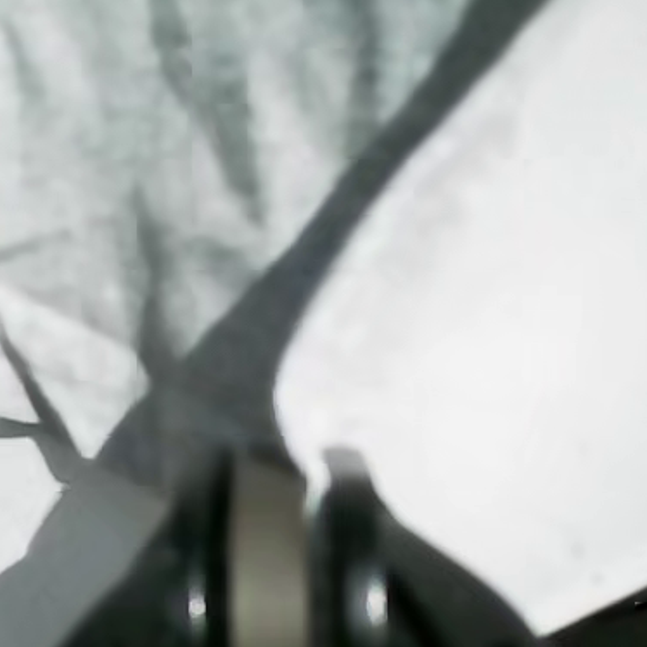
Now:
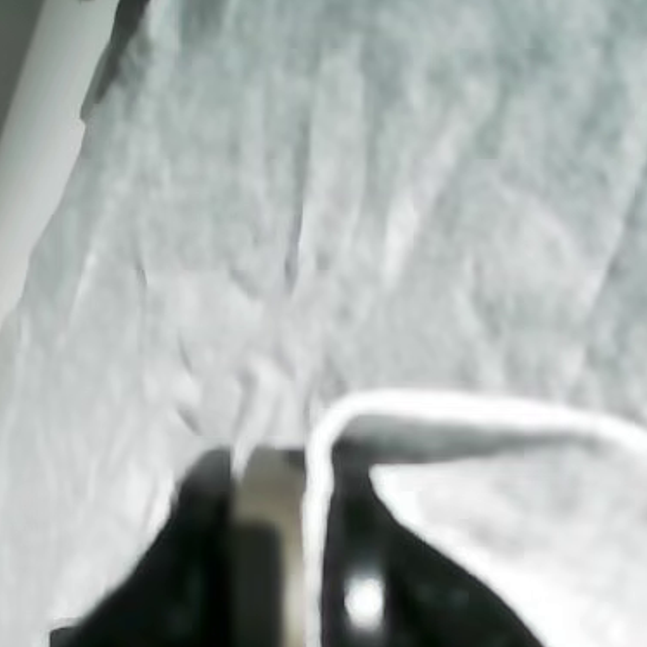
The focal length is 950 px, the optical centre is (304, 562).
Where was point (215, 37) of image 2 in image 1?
out of view
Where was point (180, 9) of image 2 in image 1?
out of view
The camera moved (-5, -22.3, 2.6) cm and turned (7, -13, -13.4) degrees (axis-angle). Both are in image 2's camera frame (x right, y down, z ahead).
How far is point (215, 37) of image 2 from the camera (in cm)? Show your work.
In image 1: out of view, so can't triangulate
Depth by eye ≈ 40.2 cm
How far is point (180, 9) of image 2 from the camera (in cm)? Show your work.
In image 1: out of view, so can't triangulate
Depth by eye ≈ 43.0 cm
